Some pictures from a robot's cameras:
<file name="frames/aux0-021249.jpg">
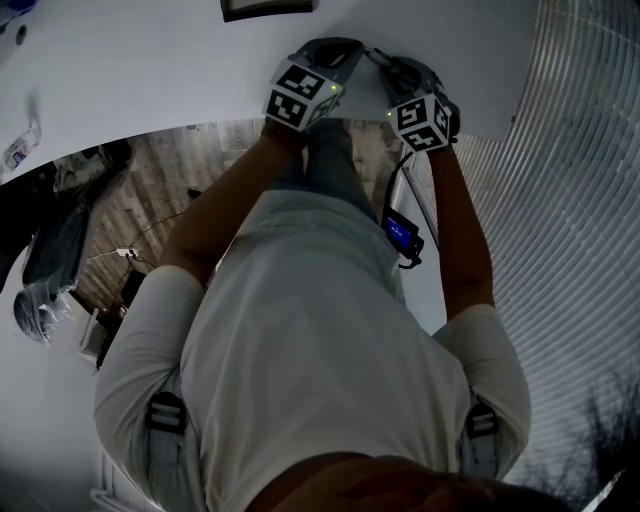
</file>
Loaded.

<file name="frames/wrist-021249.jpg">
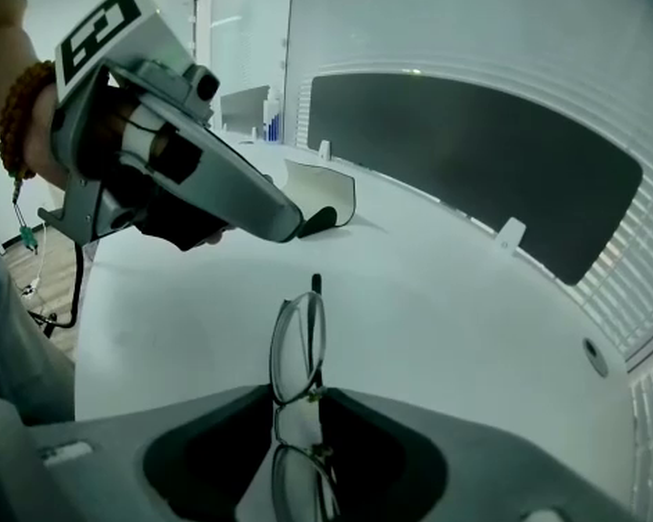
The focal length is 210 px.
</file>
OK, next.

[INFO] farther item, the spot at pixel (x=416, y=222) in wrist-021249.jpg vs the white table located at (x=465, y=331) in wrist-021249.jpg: spot at pixel (x=416, y=222) in wrist-021249.jpg
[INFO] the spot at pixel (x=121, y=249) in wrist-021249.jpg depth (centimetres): 19
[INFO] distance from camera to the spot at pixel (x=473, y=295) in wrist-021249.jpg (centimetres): 21
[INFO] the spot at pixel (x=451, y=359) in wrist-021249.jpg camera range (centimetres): 15
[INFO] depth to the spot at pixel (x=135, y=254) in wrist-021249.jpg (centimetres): 19
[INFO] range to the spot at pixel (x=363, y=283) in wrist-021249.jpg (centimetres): 20
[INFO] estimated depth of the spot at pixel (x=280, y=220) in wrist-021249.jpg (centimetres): 9
